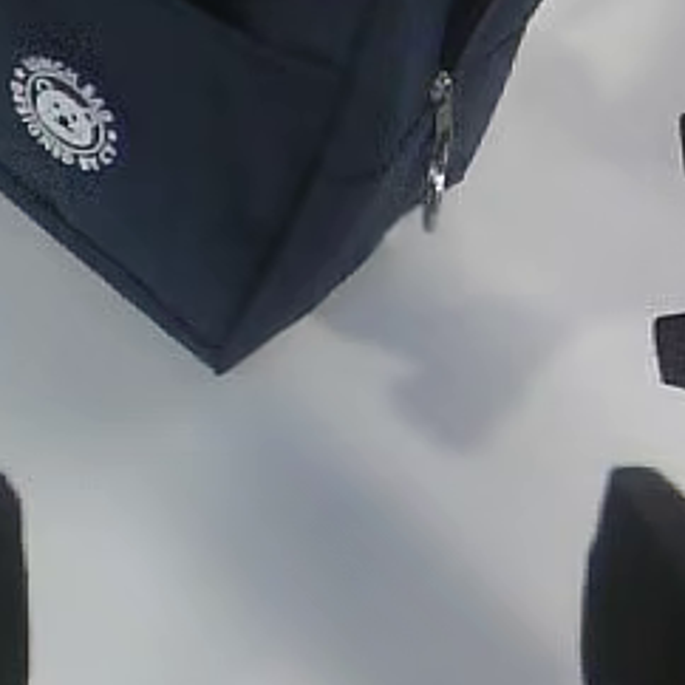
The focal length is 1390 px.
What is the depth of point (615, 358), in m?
0.43
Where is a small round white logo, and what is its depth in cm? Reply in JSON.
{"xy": [60, 108], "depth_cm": 35.6}
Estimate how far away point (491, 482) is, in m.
0.41
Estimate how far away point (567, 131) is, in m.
0.47
